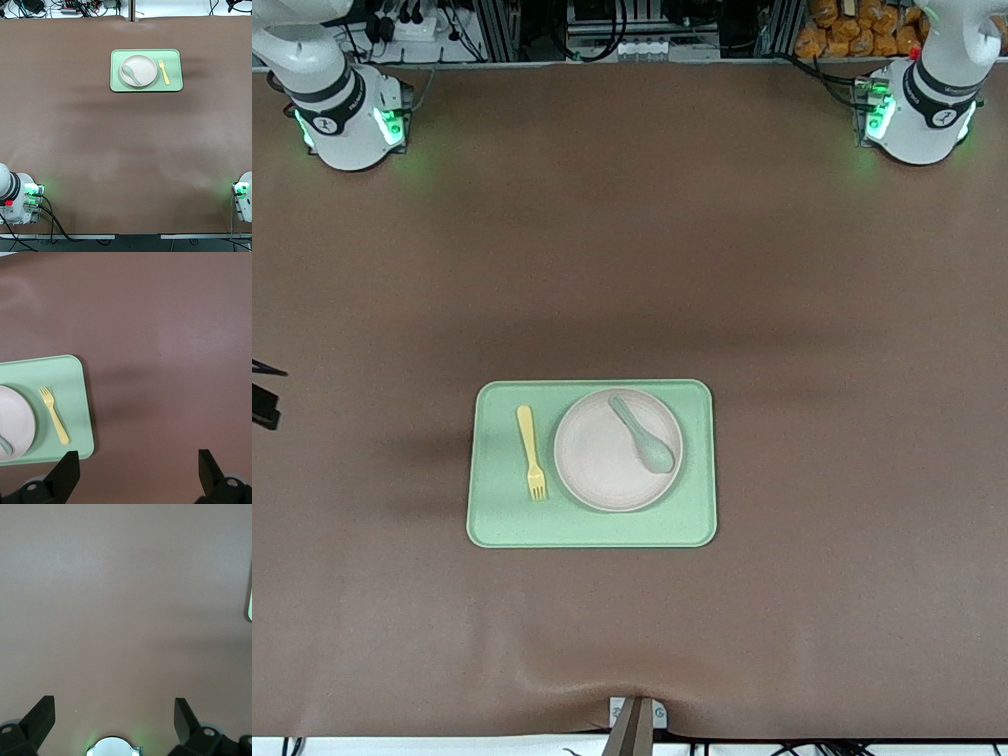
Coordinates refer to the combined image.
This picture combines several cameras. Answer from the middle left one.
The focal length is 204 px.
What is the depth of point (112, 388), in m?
0.501
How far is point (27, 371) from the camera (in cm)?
50.6
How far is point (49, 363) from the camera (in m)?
0.501
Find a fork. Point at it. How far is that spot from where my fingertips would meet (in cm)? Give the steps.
Where the fingertips would meet: at (139, 452), depth ≈ 16.4 cm
Fork: at (54, 414), depth ≈ 51.2 cm
Ahead = object depth - fingertip depth = 51.2 - 16.4 = 34.8 cm
Right of the fingertips ≈ -23.7 cm
Down from the fingertips ≈ 3.1 cm
Distance = √(ahead² + right² + down²) = √(34.8² + (-23.7)² + 3.1²) = 42.2 cm
